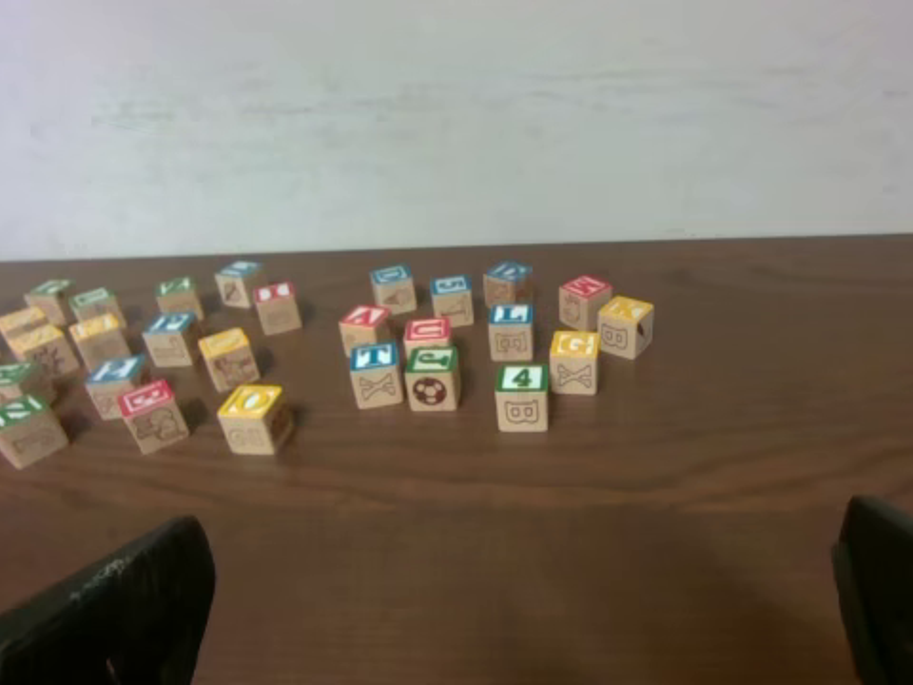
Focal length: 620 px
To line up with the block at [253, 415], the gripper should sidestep left.
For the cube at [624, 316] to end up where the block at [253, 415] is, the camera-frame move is 22.7 centimeters to the left, 6.0 centimeters down and 7.1 centimeters back.
